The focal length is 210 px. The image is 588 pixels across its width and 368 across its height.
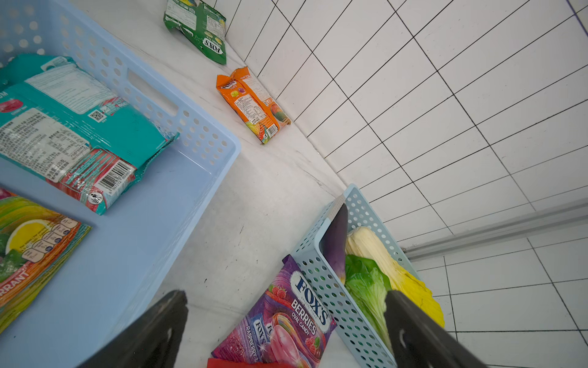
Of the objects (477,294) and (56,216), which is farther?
(477,294)

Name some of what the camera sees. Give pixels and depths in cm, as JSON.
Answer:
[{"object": "teal lattice basket", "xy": [321, 287], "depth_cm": 33.0}]

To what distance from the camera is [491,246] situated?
1.624ft

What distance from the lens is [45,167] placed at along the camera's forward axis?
0.657 ft

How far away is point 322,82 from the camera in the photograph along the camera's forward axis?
0.521m

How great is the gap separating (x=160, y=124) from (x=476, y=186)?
0.652m

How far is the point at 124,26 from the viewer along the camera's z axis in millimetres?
360

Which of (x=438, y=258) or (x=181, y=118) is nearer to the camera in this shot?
(x=181, y=118)

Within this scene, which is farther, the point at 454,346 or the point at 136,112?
the point at 136,112

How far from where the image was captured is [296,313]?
0.296 metres

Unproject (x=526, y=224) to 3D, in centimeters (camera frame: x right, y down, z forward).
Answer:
(53.0, 8.3, 45.1)

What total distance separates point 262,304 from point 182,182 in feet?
0.641

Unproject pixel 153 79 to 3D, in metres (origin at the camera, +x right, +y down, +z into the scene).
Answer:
(-0.162, -0.120, 0.253)

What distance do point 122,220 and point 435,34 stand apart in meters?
0.578

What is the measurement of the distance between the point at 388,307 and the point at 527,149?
541mm

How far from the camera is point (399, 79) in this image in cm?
44.5

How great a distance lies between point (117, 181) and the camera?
0.229 metres

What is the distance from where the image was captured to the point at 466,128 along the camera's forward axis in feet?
1.422
